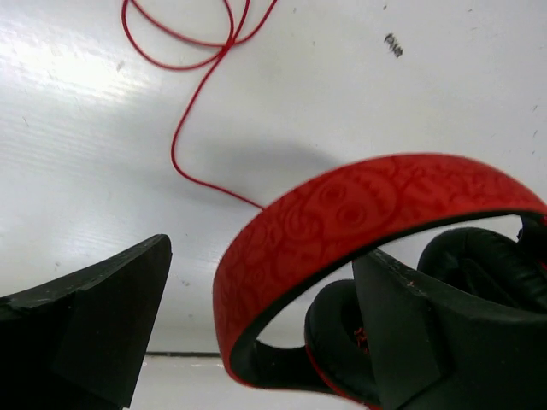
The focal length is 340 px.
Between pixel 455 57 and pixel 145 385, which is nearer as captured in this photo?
pixel 145 385

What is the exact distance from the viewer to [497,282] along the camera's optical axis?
16.9cm

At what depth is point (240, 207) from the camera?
0.347 m

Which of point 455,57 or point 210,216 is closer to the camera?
point 210,216

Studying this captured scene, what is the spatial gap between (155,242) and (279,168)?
229 mm

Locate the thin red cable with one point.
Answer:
(179, 131)

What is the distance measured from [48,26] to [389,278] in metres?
0.299

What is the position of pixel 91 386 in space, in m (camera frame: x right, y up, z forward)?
(-0.048, -0.047, 0.087)

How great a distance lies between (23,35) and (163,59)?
99 mm

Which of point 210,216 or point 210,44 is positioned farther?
point 210,216

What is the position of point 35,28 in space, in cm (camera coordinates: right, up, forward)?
(-17.8, 13.4, 24.8)

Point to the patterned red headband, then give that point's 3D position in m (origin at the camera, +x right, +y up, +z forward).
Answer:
(342, 214), at (0.023, -0.002, 0.111)

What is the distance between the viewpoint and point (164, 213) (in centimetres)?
32.0

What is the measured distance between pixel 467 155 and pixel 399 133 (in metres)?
0.121

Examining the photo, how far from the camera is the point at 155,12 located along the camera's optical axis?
10.73 inches

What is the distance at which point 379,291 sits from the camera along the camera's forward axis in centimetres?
10.9

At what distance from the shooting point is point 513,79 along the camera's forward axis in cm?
43.6

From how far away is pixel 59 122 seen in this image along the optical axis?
0.883ft

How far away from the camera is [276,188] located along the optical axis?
355 mm
